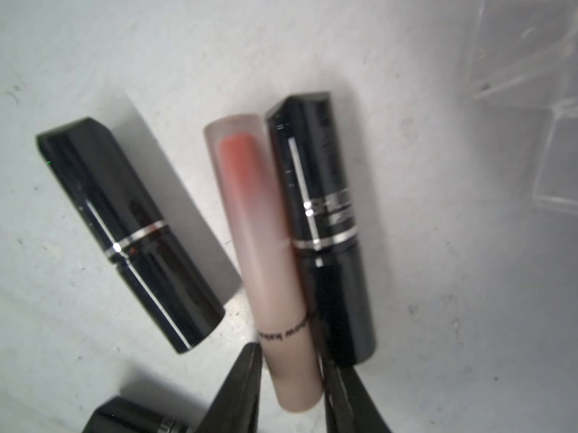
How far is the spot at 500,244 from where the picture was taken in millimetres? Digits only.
82
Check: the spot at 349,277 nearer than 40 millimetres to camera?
No.
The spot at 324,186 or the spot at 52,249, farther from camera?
spot at 52,249
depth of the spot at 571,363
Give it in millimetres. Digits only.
88
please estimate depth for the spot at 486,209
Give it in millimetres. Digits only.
81
